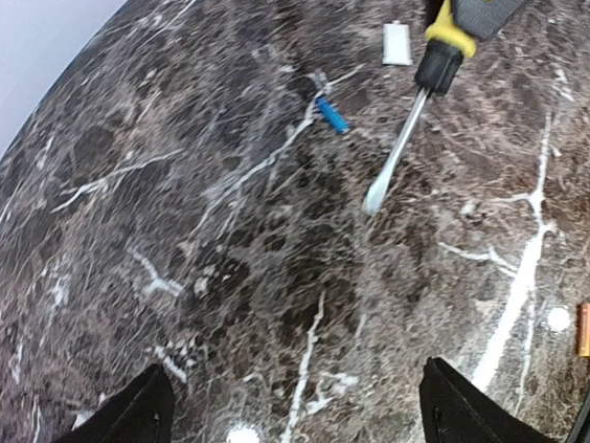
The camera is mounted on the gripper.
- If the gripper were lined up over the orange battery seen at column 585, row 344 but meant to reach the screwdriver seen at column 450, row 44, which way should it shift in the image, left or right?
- Left.
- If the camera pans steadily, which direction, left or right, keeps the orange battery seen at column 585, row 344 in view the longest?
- Right.
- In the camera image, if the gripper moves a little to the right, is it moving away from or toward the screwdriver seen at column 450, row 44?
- Toward.
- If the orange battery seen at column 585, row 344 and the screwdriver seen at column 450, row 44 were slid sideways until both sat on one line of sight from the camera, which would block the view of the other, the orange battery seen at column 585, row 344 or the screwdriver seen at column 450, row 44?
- The screwdriver.
